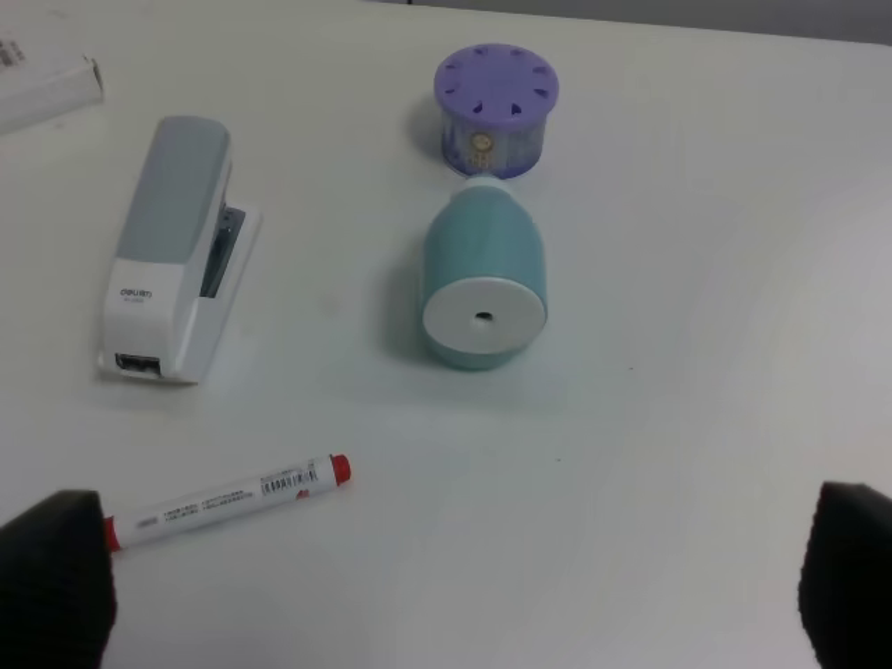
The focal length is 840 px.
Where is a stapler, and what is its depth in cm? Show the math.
Location: (174, 247)
Edge pixels: (143, 380), (223, 126)
Span in pixels = sqrt((223 - 143)^2 + (380 - 126)^2) = 266 px
Actual span: about 14.1 cm
Depth = focal length * actual span / span in pixels = 840 * 14.1 / 266 = 44.5 cm
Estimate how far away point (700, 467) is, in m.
0.423
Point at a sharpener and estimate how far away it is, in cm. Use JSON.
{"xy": [484, 279], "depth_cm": 38.2}
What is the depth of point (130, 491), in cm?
40.9
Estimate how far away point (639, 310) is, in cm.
48.4
